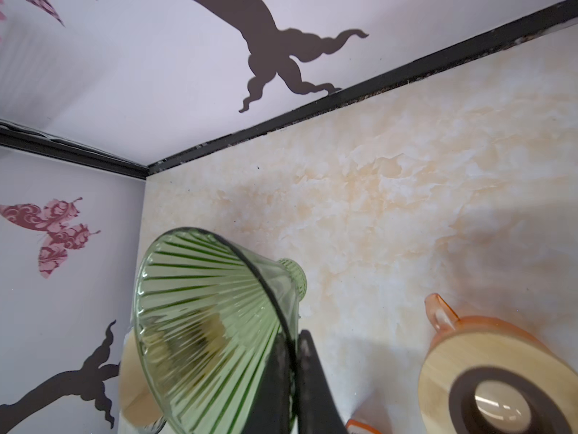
(1) Give the 3D distance separating the point at (512,355) and the point at (186,382). I need it in mm.
Solution: 196
(2) Give the 3D distance separating the point at (7,122) and the point at (216,377). I need it in mm.
Solution: 738
(3) Give the 3D distance separating the point at (136,194) and the point at (215,156). I need it in mm.
Solution: 377
(4) quick check: the point at (215,156) or the point at (537,94) closer to cam?
Solution: point at (537,94)
